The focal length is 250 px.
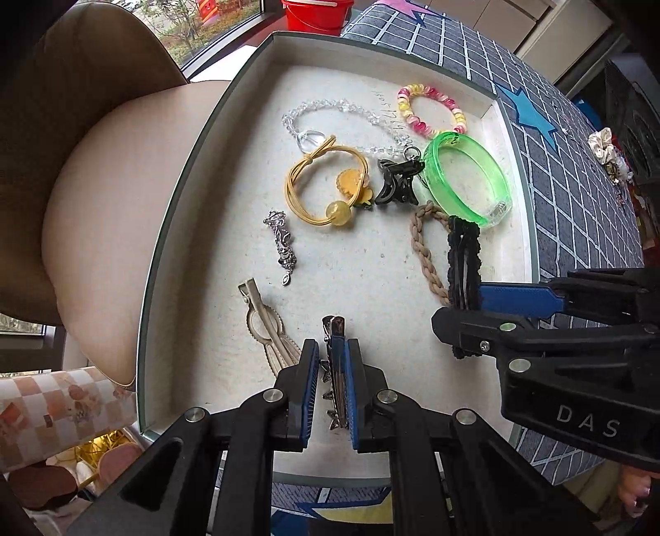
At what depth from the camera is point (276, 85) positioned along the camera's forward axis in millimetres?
154

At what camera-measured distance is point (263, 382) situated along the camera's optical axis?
0.124 metres

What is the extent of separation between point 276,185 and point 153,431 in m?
0.152

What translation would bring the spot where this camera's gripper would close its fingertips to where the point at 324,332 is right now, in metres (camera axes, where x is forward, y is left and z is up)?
(0.000, 0.004, 0.008)

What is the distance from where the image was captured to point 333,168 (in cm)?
14.5

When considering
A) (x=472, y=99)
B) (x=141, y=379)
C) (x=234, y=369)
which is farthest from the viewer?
(x=472, y=99)

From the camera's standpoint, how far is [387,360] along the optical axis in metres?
0.133

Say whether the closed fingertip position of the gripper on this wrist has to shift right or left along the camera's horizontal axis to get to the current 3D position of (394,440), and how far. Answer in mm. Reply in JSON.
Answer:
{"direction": "right", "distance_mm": 18}

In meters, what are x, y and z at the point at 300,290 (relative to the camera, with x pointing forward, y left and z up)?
(0.133, 0.017, -0.004)

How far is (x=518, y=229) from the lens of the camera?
14.1 centimetres

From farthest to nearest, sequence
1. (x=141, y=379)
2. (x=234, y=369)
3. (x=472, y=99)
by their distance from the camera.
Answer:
(x=472, y=99) → (x=234, y=369) → (x=141, y=379)

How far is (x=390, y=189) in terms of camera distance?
0.454 feet

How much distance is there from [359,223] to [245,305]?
7.8cm

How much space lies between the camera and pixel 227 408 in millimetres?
120

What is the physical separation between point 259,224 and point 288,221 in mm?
16

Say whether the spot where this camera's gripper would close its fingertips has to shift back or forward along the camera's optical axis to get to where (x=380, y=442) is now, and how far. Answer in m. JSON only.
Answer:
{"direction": "back", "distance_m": 0.068}

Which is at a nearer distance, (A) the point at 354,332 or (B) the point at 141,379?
(B) the point at 141,379

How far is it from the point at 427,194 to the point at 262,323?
12.8cm

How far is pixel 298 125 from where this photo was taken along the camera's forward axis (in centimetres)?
14.8

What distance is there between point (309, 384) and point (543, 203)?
0.259 meters

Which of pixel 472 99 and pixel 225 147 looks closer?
pixel 225 147

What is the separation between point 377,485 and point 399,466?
0.222 feet

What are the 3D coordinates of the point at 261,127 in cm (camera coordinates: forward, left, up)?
(14.6, 4.9, 10.6)

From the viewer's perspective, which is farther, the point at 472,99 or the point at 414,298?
the point at 472,99

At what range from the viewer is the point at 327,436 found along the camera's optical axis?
0.124 meters

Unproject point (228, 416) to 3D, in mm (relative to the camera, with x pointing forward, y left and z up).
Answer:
(71, 35, -45)

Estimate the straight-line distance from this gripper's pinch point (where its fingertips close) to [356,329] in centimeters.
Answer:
1.6
